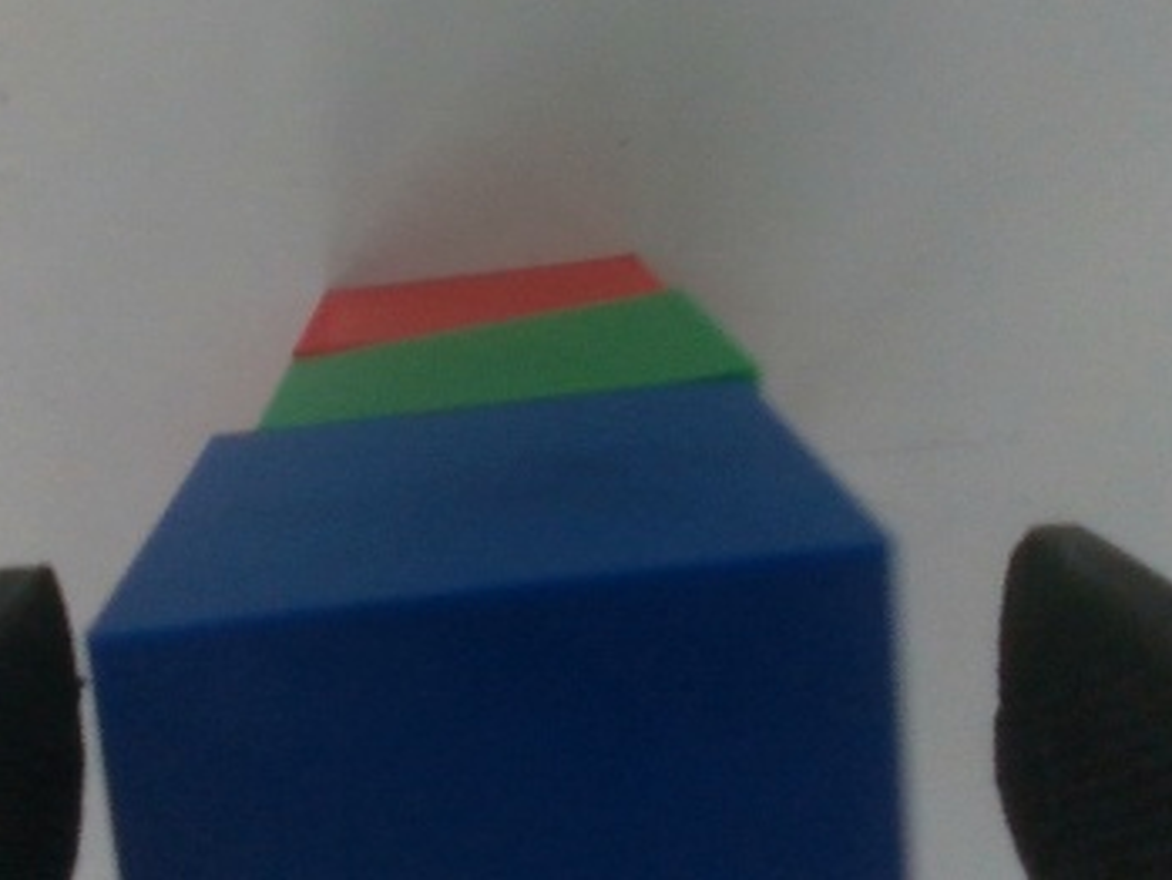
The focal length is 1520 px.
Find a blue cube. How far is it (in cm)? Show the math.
Pixel: (495, 633)
Opposite edges: (92, 631), (891, 631)
Span in the image = 891 - 92 = 799 px
Actual span ~ 6.7 cm
Distance = focal length * actual span / span in the image = 1520 * 6.7 / 799 = 12.7 cm
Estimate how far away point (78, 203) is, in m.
0.218
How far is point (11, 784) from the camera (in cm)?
10.4
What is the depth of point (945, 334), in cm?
22.7
